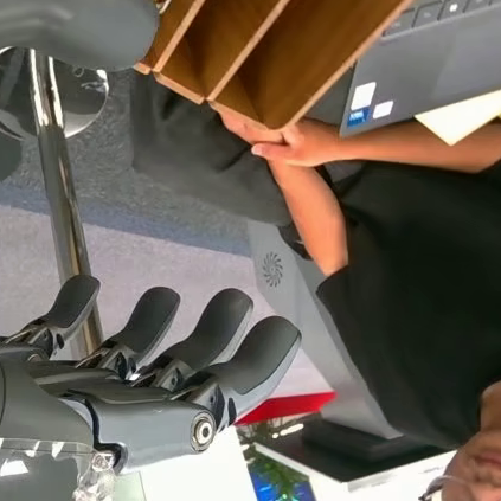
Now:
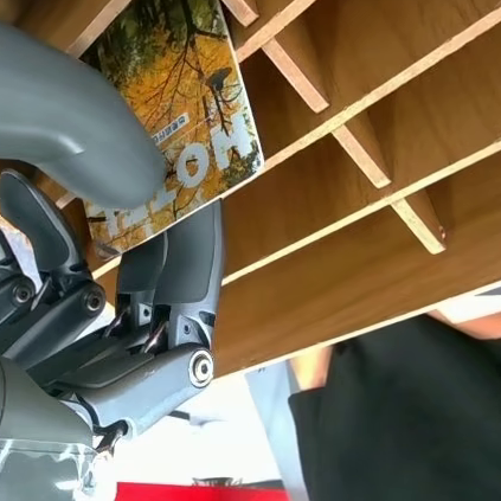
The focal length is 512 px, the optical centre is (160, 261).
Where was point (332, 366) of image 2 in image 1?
[351, 243]
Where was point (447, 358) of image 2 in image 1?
[452, 196]
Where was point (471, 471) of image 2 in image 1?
out of view
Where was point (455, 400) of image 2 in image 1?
[470, 232]
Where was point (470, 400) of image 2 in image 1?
[484, 227]
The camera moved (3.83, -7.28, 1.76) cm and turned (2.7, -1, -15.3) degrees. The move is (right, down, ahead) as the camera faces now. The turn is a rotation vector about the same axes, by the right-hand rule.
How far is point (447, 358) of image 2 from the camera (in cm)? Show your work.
In image 1: (452, 196)
Lens distortion: small
With the camera's turn undone = (452, 196) rotated by (-2.7, 1, 15.3) degrees = (467, 301)
Shift in y = 301 - 358 = -57 px
Pixels from centre = 301 - 261 = 40 px
Depth = (focal length × move down - pixels from centre × move ahead) / shift = (512 × (-7.28) - 40 × 1.76) / (-57) = (-3727.36 - 70.4) / (-57) = -3797.76 / (-57) = 66.6 cm
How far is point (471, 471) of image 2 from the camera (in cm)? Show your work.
In image 1: out of view, so can't triangulate
Depth by eye ≈ 60.2 cm
